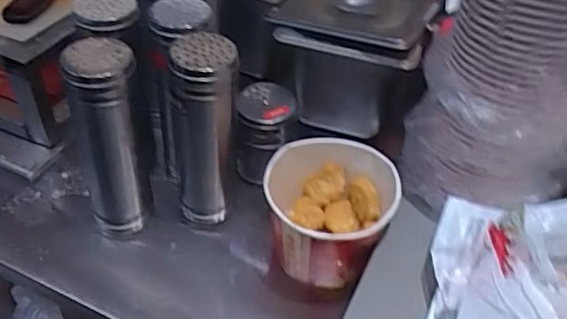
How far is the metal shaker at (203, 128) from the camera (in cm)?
58.4
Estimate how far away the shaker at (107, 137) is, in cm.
56.9
